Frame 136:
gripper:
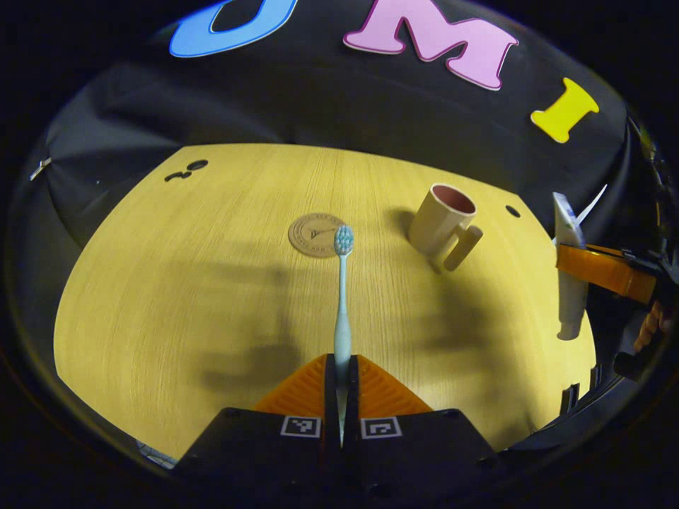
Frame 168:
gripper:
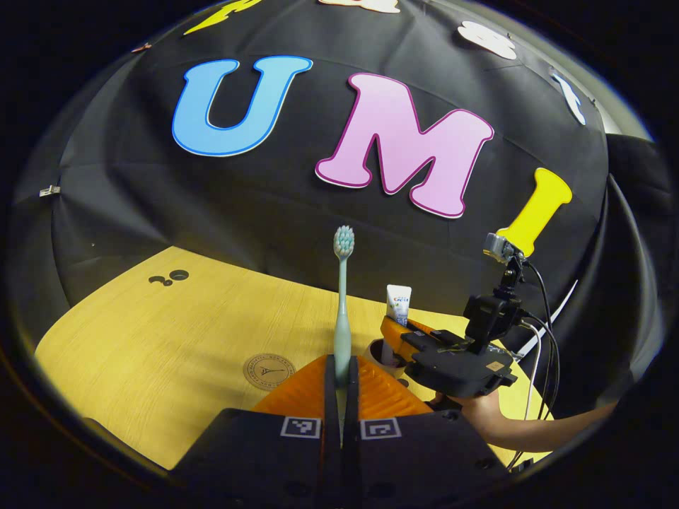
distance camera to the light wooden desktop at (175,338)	308 mm
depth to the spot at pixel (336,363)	124 mm
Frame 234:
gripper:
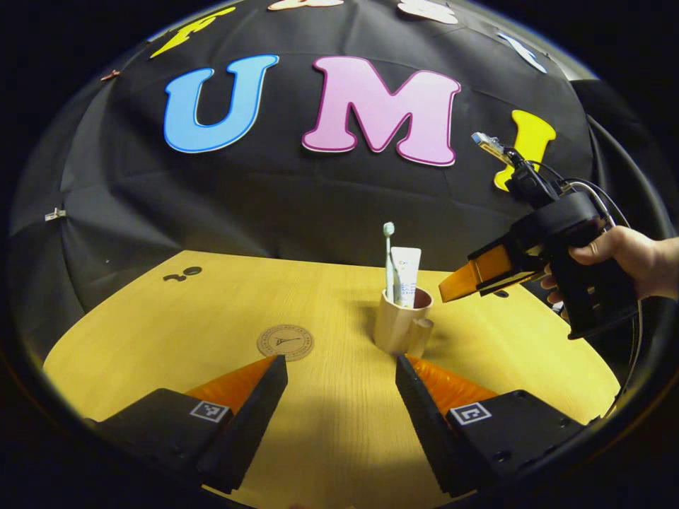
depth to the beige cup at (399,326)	288 mm
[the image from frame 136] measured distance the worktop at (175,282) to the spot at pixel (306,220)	222 mm
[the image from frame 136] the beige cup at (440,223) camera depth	289 mm
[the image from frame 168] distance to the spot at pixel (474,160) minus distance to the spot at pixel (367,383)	323 mm
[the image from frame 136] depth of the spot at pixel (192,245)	282 mm
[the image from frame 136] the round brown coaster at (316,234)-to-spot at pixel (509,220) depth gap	149 mm
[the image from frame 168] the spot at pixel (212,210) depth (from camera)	515 mm
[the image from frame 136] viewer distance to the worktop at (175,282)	239 mm
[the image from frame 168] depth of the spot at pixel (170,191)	463 mm
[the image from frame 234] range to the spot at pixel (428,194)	513 mm
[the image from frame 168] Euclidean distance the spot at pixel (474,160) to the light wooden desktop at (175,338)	761 mm
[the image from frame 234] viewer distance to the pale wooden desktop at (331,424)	186 mm
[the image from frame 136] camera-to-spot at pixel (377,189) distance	445 mm
